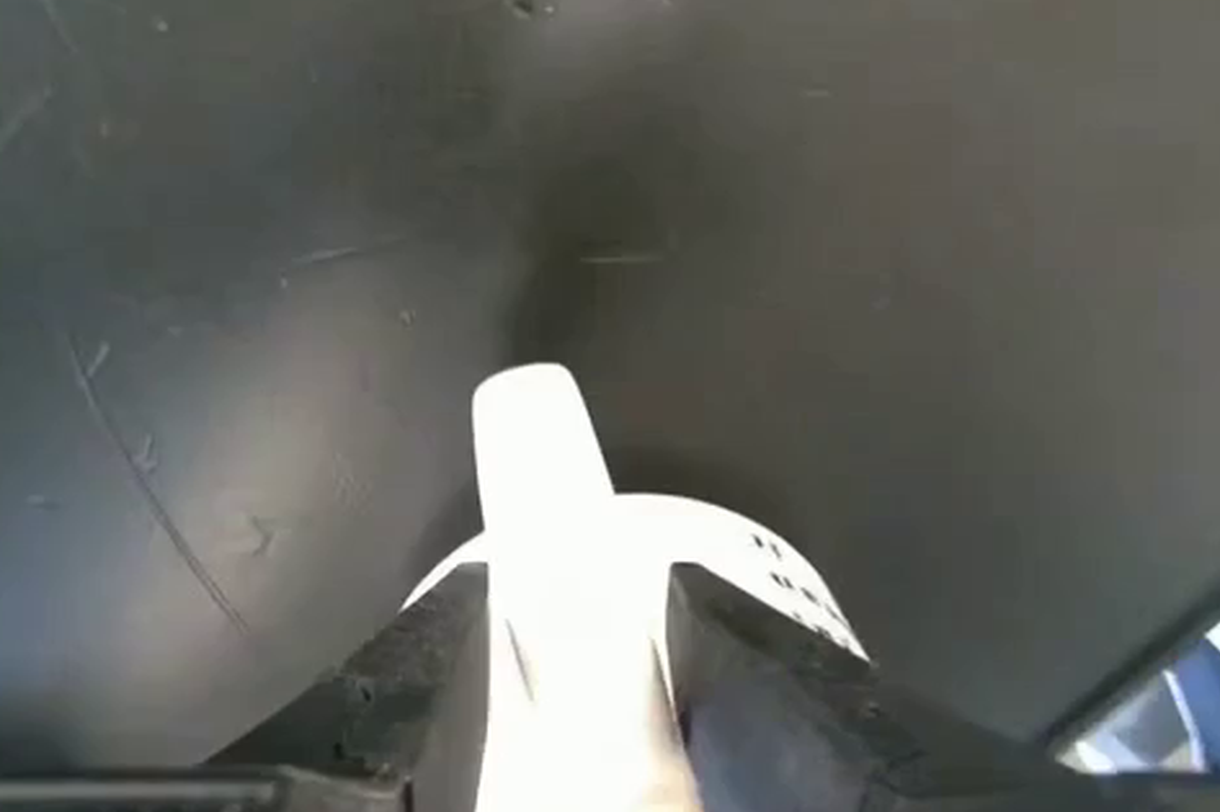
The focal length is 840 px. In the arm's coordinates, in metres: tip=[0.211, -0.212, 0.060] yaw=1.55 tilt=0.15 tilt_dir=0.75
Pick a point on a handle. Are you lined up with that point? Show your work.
Handle: at (563, 653)
Going straight down, the gripper lands at: (582, 597)
Gap right in the image ≈ -0.004 m
Gap up in the image ≈ 0.001 m
Image right, in the arm's axes = (cos(yaw), sin(yaw)) = (cos(1.55), sin(1.55)) = (0.021, 1.000)
Image up, in the arm's axes = (-sin(yaw), cos(yaw)) = (-1.000, 0.021)
Move = gap right × image right + gap up × image up = -0.004 × (0.021, 1.000) + 0.001 × (-1.000, 0.021) = (-0.001, -0.004) m
Goal = tip + move = (0.211, -0.212) + (-0.001, -0.004) = (0.210, -0.216) m
Distance to move = √((-0.001)² + (-0.004)²) = 0.004 m
Lined up (within 0.02 m)? 0.004 < 0.02, so yes
